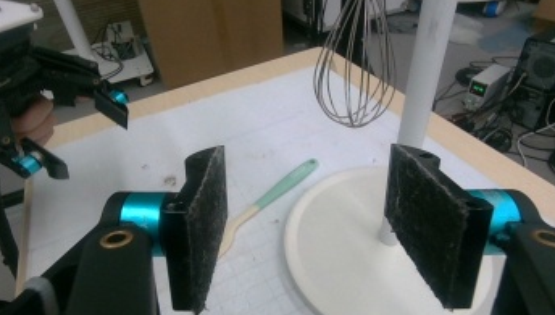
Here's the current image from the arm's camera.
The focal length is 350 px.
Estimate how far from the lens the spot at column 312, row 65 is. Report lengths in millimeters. 701
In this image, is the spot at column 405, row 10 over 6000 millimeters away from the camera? No
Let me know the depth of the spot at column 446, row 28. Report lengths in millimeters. 205
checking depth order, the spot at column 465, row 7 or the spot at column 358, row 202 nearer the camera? spot at column 358, row 202
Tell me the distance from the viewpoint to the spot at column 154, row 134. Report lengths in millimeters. 531
